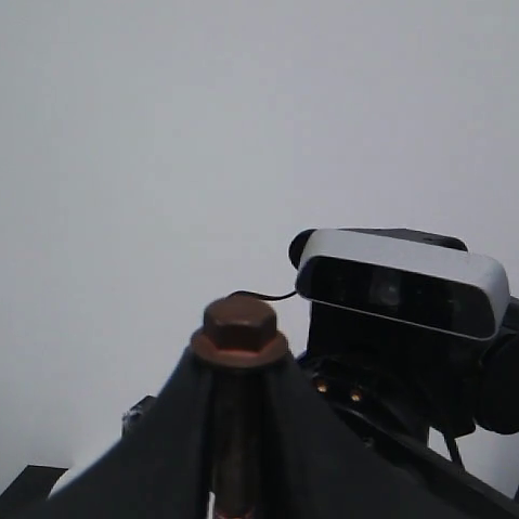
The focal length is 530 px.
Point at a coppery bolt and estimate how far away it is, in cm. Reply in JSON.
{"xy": [239, 323], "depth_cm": 10.1}
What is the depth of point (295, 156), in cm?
68.1
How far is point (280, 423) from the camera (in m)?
0.085
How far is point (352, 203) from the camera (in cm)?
68.4
